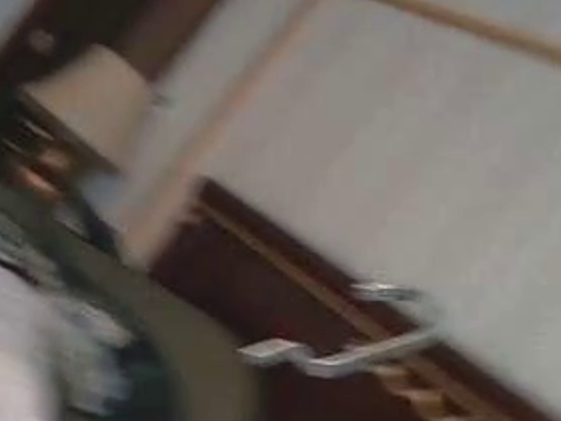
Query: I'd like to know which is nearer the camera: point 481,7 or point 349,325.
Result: point 349,325
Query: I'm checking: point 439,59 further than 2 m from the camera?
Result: yes
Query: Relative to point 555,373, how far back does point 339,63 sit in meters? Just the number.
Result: 0.78
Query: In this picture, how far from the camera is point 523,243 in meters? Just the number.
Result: 2.03
